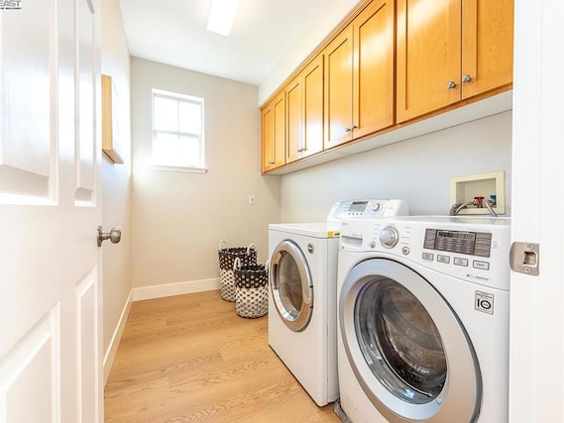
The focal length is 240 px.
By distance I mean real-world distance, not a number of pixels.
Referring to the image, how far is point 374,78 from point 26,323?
1.65 metres

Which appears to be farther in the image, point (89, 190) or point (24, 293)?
point (89, 190)

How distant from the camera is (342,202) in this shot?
184 centimetres

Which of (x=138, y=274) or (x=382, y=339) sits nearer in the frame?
(x=382, y=339)

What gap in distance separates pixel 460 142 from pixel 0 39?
5.35 ft

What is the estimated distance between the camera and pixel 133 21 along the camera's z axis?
6.48ft

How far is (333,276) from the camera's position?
1.19 metres

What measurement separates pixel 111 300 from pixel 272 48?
8.09 ft

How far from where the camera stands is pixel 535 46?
48 centimetres

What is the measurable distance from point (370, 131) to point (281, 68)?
1500 millimetres

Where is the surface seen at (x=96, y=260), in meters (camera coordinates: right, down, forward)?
(-0.59, 0.15, 0.76)

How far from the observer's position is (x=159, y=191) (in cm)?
263

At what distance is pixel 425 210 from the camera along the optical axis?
1450 mm

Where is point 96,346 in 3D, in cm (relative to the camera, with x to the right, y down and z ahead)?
(-57, 42, 74)

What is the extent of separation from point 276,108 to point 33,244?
256 cm

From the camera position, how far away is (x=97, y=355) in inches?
29.8

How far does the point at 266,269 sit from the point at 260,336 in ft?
1.92

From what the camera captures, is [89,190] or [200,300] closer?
[89,190]

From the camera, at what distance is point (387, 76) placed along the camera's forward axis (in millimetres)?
1313

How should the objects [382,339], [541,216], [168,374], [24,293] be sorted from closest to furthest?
[24,293] → [541,216] → [382,339] → [168,374]

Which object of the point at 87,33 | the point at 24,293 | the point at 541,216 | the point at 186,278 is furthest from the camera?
the point at 186,278

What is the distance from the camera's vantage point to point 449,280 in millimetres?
690

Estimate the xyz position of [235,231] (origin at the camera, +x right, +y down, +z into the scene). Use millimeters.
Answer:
(-570, 244, 2977)
